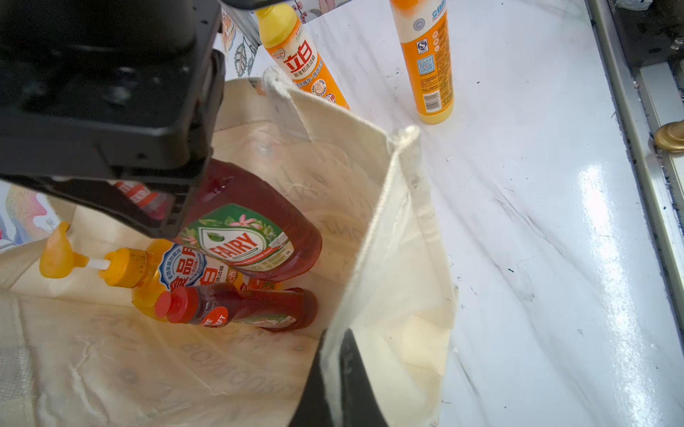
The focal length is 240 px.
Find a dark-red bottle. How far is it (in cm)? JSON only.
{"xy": [212, 306], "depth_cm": 22.7}
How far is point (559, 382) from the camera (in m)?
0.228
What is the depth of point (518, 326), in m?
0.254
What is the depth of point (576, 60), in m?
0.312
